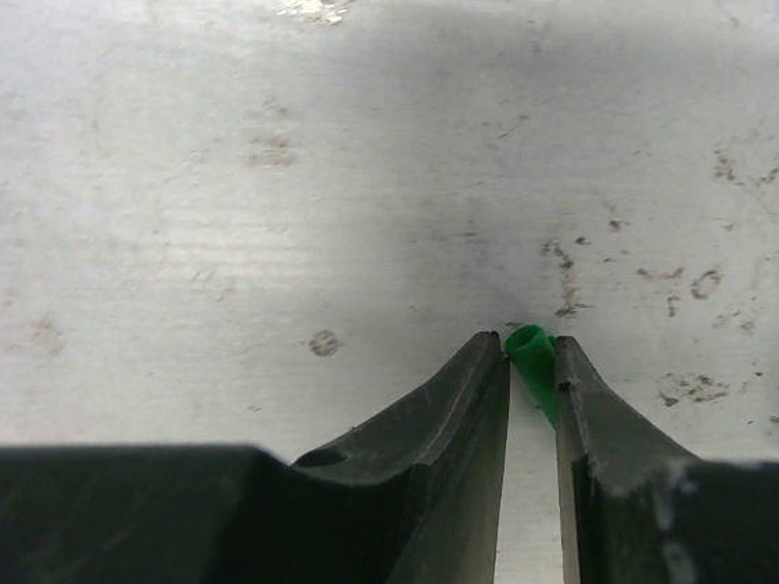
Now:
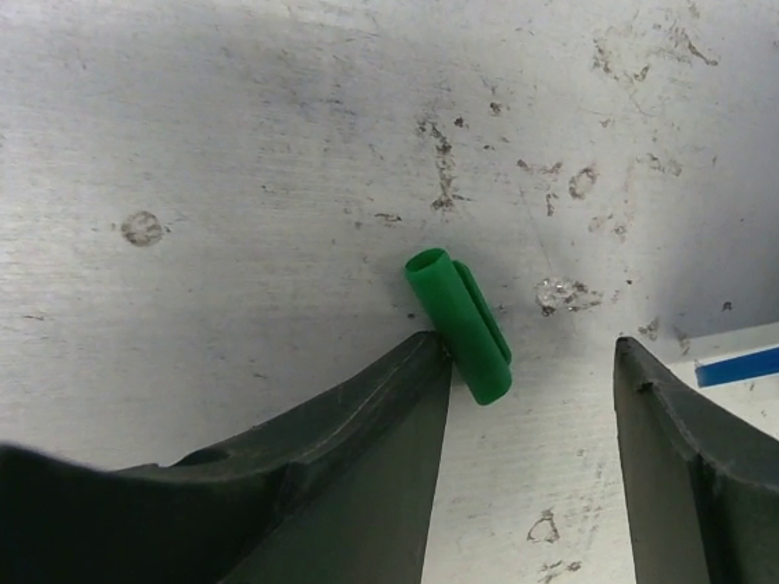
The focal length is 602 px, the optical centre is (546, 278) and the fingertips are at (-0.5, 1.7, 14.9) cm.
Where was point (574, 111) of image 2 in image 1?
[696, 219]
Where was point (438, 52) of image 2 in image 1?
[559, 182]
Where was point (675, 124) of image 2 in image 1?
out of view
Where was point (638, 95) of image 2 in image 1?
[766, 196]
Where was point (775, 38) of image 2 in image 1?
out of view
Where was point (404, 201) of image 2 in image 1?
[530, 312]
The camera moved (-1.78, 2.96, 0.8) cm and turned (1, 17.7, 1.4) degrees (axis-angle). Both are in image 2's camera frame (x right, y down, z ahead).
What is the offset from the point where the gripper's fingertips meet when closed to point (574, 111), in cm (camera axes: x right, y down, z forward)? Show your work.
Match in image 1: (696, 219)
Lens distortion: small
Without the rotation = (696, 219) rotated by (-1, -17.7, -1.4) degrees = (506, 230)
Parallax in y = 230 - 111 = 119 px
Pixels from centre = 230 - 278 = -48 px
Depth = (focal length * move down - pixels from centre * move ahead) / parallax = (602 * 2.96 - (-48) * 0.8) / 119 = (1781.92 - (-38.4)) / 119 = 1820.32 / 119 = 15.3 cm
Right of the camera = (x - centre x) * depth / focal length = (574 - 546) * 15.3 / 602 = 0.7 cm
Down from the camera = (y - centre y) * depth / focal length = (111 - 278) * 15.3 / 602 = -4.2 cm
Offset = (right, down, depth) - fingertips = (0.7, -4.2, 15.3) - (-0.5, 1.7, 14.9) = (1.2, -5.9, 0.4) cm
Between the fingers? no
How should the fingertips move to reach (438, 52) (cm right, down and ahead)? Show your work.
Match in image 1: (559, 182)
Lens distortion: small
Without the rotation = (559, 182) rotated by (-1, -17.7, -1.4) degrees = (366, 191)
Parallax in y = 191 - 52 = 139 px
Pixels from centre = 191 - 278 = -87 px
Depth = (focal length * move down - pixels from centre * move ahead) / parallax = (602 * 2.96 - (-87) * 0.8) / 139 = (1781.92 - (-69.6)) / 139 = 1851.52 / 139 = 13.3 cm
Right of the camera = (x - centre x) * depth / focal length = (438 - 546) * 13.3 / 602 = -2.4 cm
Down from the camera = (y - centre y) * depth / focal length = (52 - 278) * 13.3 / 602 = -5.0 cm
Offset = (right, down, depth) - fingertips = (-2.4, -5.0, 13.3) - (-0.5, 1.7, 14.9) = (-1.9, -6.7, -1.6) cm
Between the fingers? no
